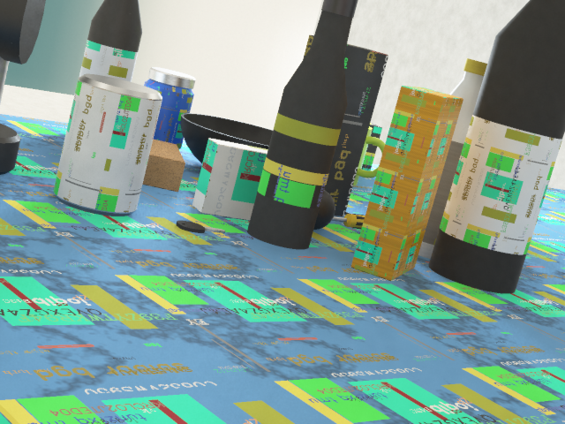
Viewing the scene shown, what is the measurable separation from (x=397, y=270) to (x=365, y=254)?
0.03 meters

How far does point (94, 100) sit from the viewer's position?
87.3 centimetres

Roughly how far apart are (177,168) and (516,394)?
0.48 meters

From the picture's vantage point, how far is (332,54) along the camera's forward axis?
934mm

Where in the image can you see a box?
[229,179]

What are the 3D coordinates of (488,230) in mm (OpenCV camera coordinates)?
(193, 18, 982)

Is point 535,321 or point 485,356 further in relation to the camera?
point 535,321

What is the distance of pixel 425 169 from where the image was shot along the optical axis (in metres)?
0.92

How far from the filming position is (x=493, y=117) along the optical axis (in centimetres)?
97.4

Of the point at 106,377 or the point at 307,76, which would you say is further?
the point at 307,76

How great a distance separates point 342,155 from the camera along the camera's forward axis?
45.34 inches

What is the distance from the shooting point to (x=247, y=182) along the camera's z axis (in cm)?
101.5

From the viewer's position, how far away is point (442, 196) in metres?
1.06

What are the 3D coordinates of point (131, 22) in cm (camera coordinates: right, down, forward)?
(-17.4, -21.7, 120.1)

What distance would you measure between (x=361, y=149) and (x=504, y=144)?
0.756 ft

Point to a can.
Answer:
[107,145]

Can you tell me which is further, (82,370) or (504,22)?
(504,22)

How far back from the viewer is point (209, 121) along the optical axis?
1320mm

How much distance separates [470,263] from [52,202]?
1.283 ft
